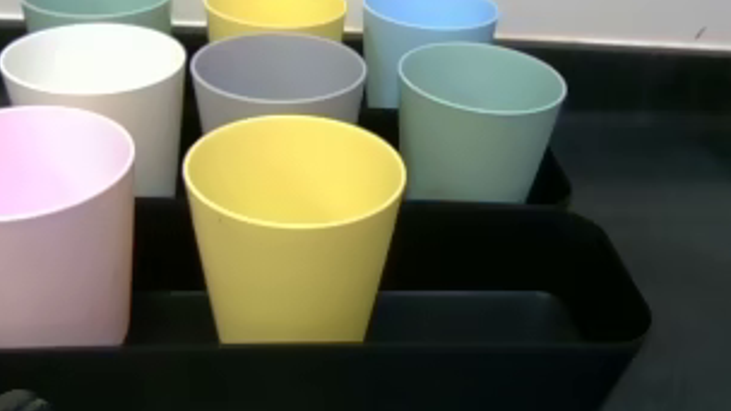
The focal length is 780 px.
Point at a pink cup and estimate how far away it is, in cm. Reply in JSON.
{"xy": [15, 224], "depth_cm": 23.2}
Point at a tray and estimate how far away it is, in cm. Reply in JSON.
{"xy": [352, 373], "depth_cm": 27.2}
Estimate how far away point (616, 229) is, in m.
0.408
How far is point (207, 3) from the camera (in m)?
0.398
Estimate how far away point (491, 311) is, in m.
0.345
